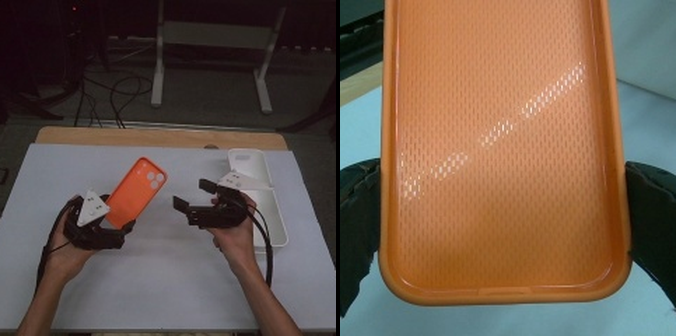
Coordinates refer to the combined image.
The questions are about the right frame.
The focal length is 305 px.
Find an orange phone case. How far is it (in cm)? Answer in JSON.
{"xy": [501, 140], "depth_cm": 9.4}
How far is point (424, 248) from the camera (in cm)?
9.0
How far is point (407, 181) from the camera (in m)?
0.09
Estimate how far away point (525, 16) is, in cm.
10.1
